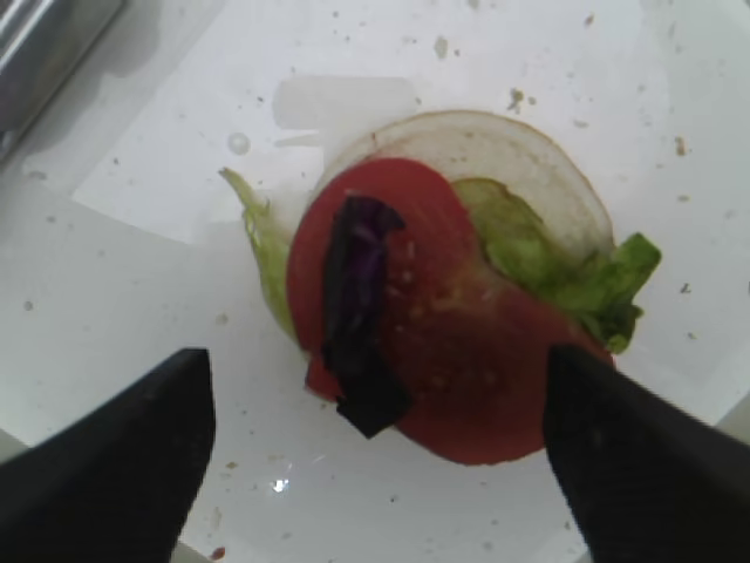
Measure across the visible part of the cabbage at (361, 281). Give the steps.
Actual span ≈ 6.0 cm
Edge pixels: (359, 197), (367, 437)
Apparent span = √((367 - 359)² + (437 - 197)²) = 240 px
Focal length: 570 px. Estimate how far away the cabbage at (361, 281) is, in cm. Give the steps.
Distance from the camera = focal length × actual span / apparent span = 570 × 6.0 / 240 = 14.2 cm
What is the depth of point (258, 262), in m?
0.17
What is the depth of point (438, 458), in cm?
18.7
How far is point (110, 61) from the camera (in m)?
0.15
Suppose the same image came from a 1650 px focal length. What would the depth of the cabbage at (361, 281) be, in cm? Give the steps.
Distance from the camera = focal length × actual span / apparent span = 1650 × 6.0 / 240 = 41.2 cm
